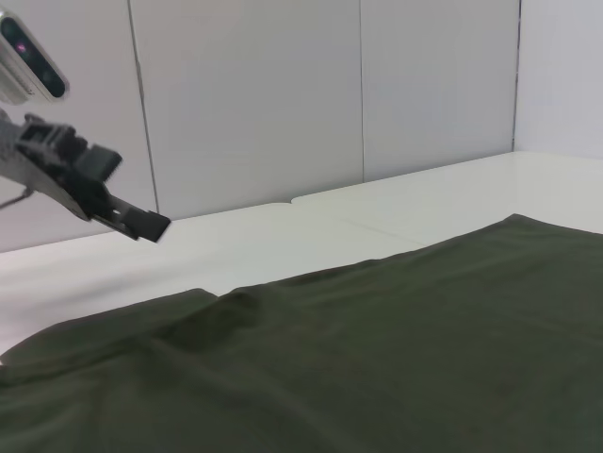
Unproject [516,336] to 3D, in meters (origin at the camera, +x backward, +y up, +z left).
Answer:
(-0.446, -0.083, -0.163)

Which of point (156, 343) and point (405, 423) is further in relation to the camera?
point (156, 343)

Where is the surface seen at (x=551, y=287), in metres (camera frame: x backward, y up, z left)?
(-0.535, -0.054, -0.227)

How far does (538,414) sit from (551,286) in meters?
0.216

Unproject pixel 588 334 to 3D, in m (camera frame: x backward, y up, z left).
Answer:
(-0.442, -0.081, -0.216)

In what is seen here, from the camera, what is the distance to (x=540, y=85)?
46.14 inches

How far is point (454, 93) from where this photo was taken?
1.141m

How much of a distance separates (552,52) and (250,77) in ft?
2.065

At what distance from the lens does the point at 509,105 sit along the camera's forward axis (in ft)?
4.015

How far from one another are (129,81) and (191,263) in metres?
0.300

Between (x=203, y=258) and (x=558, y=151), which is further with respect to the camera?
(x=558, y=151)

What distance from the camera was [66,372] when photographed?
424 mm

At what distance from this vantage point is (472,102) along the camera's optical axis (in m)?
1.171

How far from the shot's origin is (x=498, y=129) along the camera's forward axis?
1.228 metres

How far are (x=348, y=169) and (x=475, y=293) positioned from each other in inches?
21.51

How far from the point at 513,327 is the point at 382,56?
687 millimetres

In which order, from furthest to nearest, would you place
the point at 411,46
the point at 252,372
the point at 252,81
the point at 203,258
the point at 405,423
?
the point at 411,46, the point at 252,81, the point at 203,258, the point at 252,372, the point at 405,423

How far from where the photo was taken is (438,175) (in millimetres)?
1087

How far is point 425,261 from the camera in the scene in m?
0.620

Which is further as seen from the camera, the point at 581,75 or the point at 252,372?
the point at 581,75

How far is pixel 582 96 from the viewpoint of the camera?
3.614 ft

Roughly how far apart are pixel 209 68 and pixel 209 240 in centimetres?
27.3

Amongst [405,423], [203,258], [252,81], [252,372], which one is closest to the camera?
[405,423]
